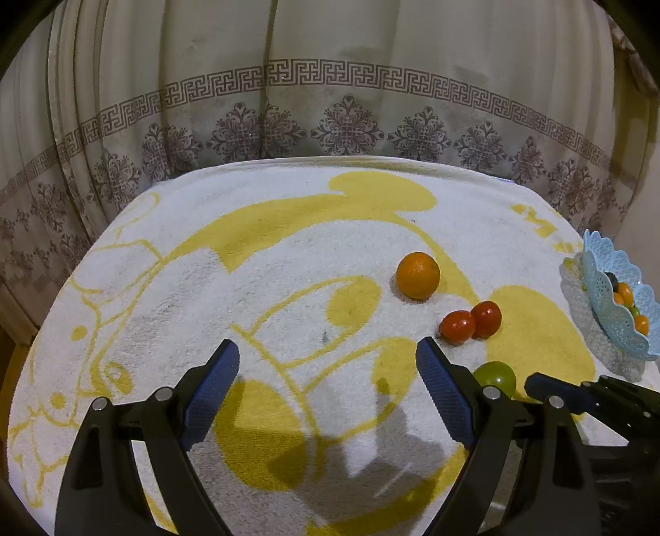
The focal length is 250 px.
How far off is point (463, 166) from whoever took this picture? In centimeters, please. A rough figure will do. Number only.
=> 49
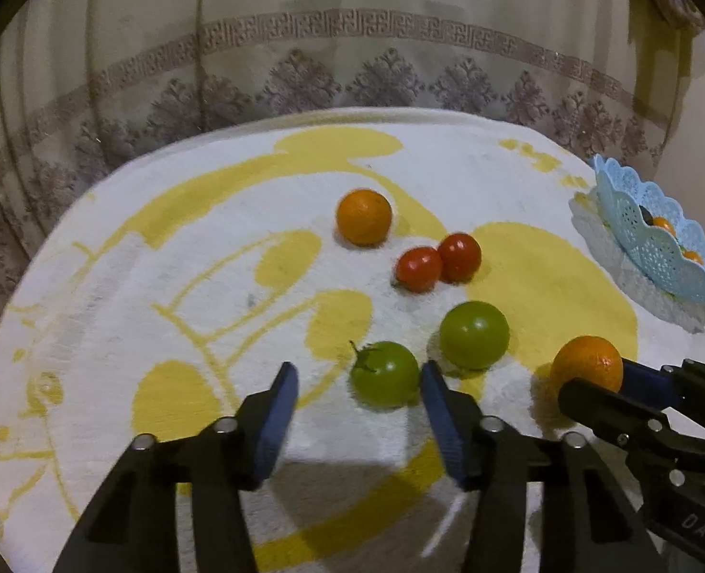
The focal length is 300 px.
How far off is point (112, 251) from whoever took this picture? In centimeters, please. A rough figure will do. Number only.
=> 19
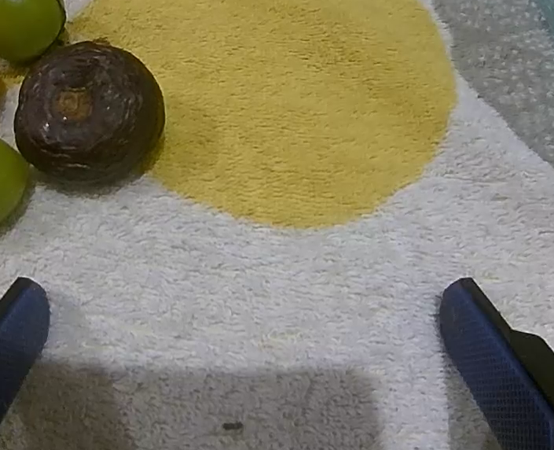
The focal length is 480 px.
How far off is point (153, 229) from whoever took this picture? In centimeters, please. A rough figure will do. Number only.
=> 12
